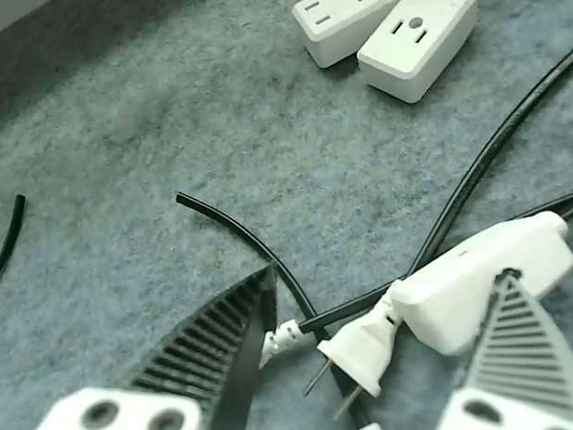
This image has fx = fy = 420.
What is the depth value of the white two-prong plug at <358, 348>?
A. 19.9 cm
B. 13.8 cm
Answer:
B
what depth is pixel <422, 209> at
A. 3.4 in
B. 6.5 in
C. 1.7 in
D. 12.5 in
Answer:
B
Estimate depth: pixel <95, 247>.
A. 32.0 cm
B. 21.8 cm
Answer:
B
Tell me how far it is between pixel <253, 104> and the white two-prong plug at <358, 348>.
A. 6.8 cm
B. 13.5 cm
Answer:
B
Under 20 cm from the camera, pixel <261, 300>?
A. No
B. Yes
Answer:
B
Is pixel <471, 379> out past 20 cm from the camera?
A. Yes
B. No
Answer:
B
